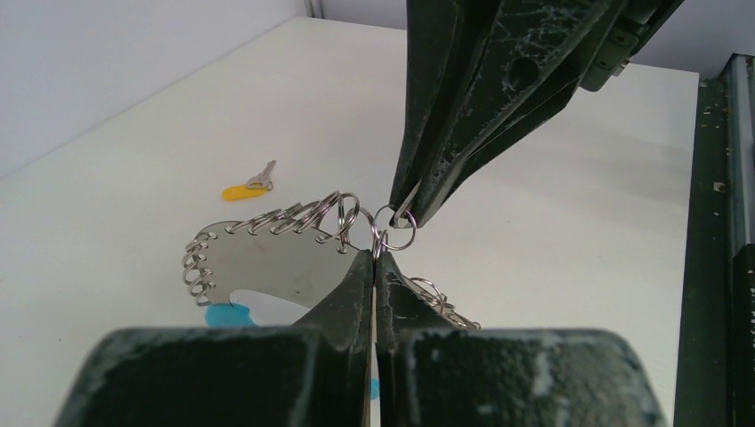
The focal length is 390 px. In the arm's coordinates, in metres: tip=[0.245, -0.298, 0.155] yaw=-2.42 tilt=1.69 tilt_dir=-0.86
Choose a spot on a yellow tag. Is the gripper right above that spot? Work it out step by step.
Yellow tag: at (234, 193)
Where the gripper would land: (395, 402)
Error right in the image ~ -0.161 m
Error up in the image ~ 0.212 m
Image right, in the arm's axes = (cos(yaw), sin(yaw)) = (cos(-2.42), sin(-2.42)) = (-0.751, -0.661)
Image up, in the arm's axes = (-sin(yaw), cos(yaw)) = (0.661, -0.751)
Move = error right * image right + error up * image up = -0.161 * (-0.751, -0.661) + 0.212 * (0.661, -0.751) = (0.261, -0.053) m
New position = tip + move = (0.245, -0.298) + (0.261, -0.053) = (0.506, -0.351) m
Distance to move = sqrt(0.261**2 + (-0.053)**2) = 0.266 m
Lined up (within 0.02 m)? 0.266 >= 0.02, so no
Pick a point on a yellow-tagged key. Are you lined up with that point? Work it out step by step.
Yellow-tagged key: at (258, 186)
Where the gripper would land: (395, 402)
Error right in the image ~ -0.137 m
Error up in the image ~ 0.220 m
Image right, in the arm's axes = (cos(yaw), sin(yaw)) = (cos(-2.42), sin(-2.42)) = (-0.751, -0.661)
Image up, in the arm's axes = (-sin(yaw), cos(yaw)) = (0.661, -0.751)
Move = error right * image right + error up * image up = -0.137 * (-0.751, -0.661) + 0.220 * (0.661, -0.751) = (0.248, -0.075) m
New position = tip + move = (0.245, -0.298) + (0.248, -0.075) = (0.493, -0.373) m
Distance to move = sqrt(0.248**2 + (-0.075)**2) = 0.259 m
Lined up (within 0.02 m)? 0.259 >= 0.02, so no
